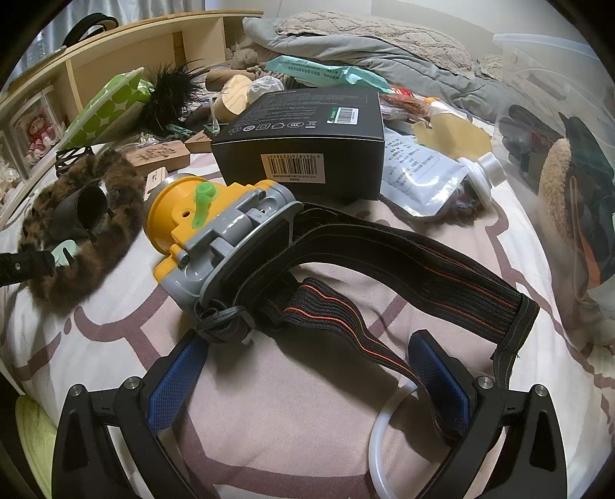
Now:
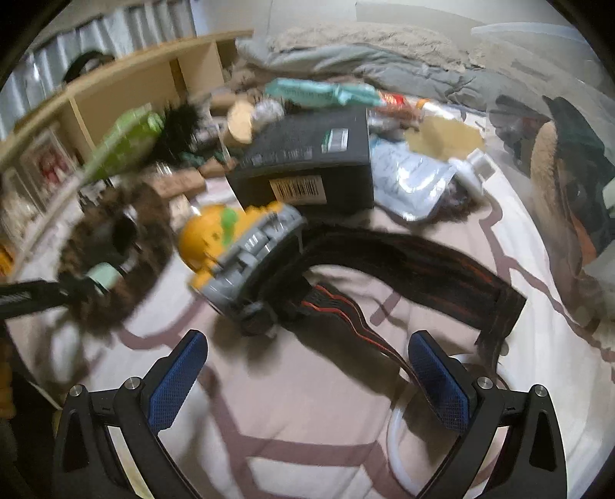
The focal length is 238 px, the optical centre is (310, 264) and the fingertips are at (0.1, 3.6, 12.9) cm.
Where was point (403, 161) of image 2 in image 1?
[412, 152]
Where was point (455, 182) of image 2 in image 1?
[465, 183]
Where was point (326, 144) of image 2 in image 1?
[333, 119]
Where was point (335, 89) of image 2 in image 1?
[344, 69]
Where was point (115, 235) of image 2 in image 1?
[80, 209]
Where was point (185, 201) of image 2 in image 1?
[164, 174]
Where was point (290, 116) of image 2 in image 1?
[291, 91]
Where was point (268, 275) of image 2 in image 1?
[247, 270]
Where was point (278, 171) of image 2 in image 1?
[272, 137]
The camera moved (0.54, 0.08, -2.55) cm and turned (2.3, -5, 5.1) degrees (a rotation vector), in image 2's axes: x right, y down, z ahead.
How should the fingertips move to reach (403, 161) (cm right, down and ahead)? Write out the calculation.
Same point in image 1: (412, 152)
Lens distortion: significant, but it mostly cancels in the depth
With the camera's turn undone = (412, 152) rotated by (-2.3, 5, -5.1) degrees = (425, 150)
Parallax in x = 425 − 403 = 22 px
Pixels from centre = 425 − 310 = 115 px
Depth = (focal length × move right − pixels from centre × move ahead) ÷ parallax = (238 × 0.54 − 115 × (-2.55)) ÷ 22 = (128.52 − (-293.25)) ÷ 22 = 421.77 ÷ 22 = 19.2 cm
Right of the camera ≈ 8.6 cm
Down from the camera ≈ -9.5 cm
From the fingertips = (right, down, depth) − fingertips = (8.6, -9.5, 19.2) − (0.1, 3.6, 12.9) = (8.5, -13.1, 6.3) cm
Would closing now pinch that exact spot? no
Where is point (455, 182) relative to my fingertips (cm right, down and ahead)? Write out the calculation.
Same point in image 1: (465, 183)
Lens distortion: too large to triangulate
Depth by eye ≈ 17.0 cm
Right of the camera ≈ 12.7 cm
Down from the camera ≈ -7.1 cm
From the fingertips = (right, down, depth) − fingertips = (12.7, -7.1, 17.0) − (0.1, 3.6, 12.9) = (12.6, -10.7, 4.1) cm
Would closing now pinch that exact spot? no
